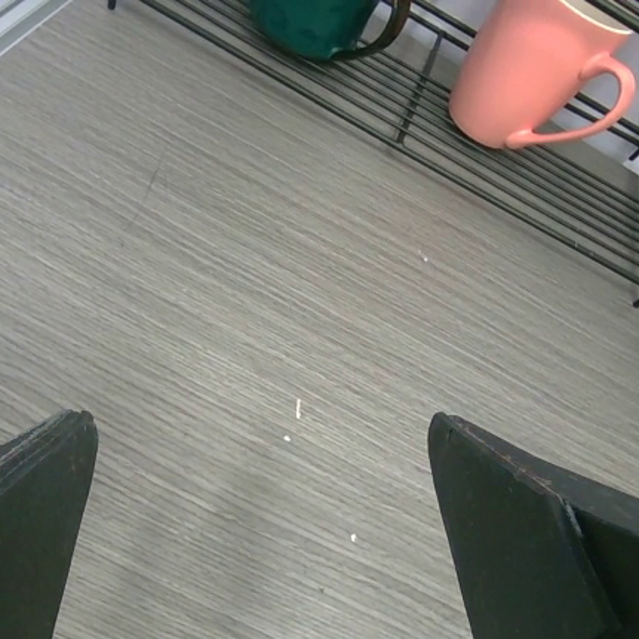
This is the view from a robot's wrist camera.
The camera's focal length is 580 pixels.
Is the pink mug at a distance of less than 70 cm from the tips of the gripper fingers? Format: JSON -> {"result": true}
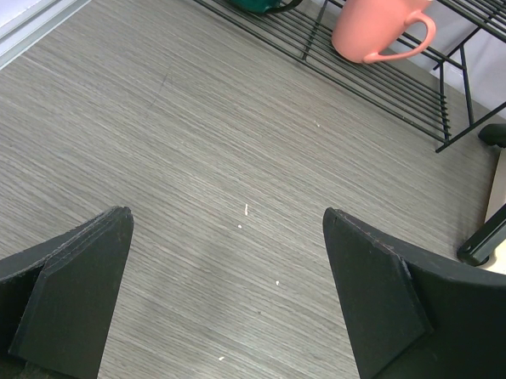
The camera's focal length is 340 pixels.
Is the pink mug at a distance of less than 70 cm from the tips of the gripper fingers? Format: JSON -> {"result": true}
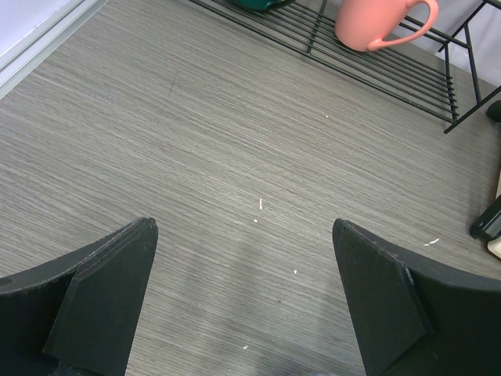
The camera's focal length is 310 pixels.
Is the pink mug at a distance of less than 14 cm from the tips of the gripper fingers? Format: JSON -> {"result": false}
